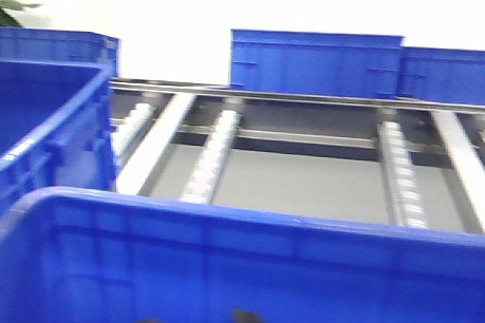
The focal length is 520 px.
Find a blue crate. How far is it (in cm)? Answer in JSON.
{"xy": [280, 61], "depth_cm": 136.6}
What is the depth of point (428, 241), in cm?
36.0
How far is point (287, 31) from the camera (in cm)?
134.1
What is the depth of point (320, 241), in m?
0.378
